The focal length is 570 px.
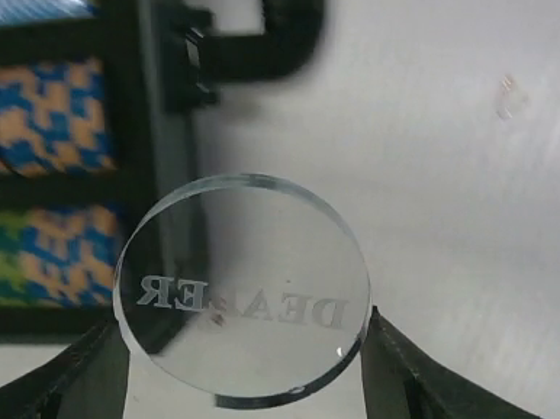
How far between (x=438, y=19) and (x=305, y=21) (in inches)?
2.11

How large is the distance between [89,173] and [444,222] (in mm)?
145

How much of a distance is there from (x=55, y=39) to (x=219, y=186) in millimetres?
105

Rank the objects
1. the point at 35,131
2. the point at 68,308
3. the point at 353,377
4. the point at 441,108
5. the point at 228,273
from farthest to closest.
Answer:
the point at 353,377 > the point at 441,108 > the point at 68,308 > the point at 35,131 > the point at 228,273

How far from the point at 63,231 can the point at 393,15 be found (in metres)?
0.15

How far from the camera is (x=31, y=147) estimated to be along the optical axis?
0.642 feet

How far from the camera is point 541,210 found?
236 mm

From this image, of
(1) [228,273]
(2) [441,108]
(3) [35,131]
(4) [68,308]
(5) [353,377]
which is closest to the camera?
(1) [228,273]

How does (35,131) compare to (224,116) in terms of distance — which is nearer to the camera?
(35,131)

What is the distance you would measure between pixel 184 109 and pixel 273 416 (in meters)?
0.15

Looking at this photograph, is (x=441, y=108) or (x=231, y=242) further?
(x=441, y=108)

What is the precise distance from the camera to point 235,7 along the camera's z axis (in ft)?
0.79

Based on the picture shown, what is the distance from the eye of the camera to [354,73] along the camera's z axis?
9.40 inches

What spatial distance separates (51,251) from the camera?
20.2 cm

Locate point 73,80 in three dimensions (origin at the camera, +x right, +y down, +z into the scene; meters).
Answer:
(-0.069, -0.043, 0.193)

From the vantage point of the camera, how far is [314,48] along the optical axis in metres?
0.23

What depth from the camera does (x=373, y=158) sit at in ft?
0.80

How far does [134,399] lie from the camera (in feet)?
0.92

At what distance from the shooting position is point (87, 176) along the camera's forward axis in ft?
0.67

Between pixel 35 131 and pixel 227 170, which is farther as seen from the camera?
pixel 227 170

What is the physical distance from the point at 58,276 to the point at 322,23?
0.14 metres

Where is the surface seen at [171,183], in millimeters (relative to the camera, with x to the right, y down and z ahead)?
(-40, -9, 213)

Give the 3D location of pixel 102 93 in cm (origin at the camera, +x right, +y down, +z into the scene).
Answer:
(-6.0, -3.9, 19.3)
